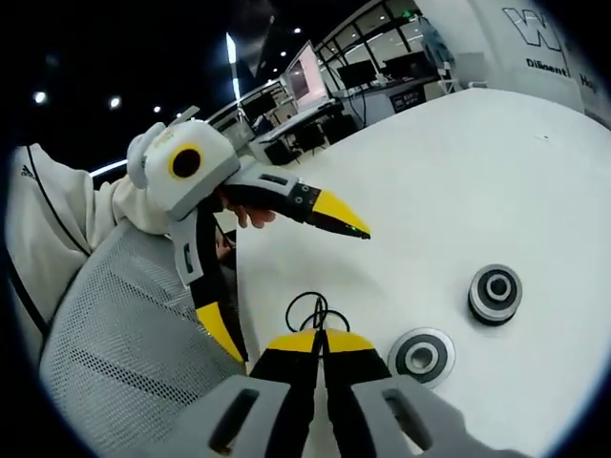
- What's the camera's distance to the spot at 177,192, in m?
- The depth is 0.125 m.
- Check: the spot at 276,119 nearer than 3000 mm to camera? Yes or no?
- no
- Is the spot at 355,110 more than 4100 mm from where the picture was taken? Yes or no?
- no
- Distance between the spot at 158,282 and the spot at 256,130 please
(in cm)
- The distance is about 416.9 cm.
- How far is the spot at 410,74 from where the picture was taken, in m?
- It's about 1.642 m away.
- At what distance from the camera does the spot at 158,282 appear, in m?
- I'd say 0.178 m.
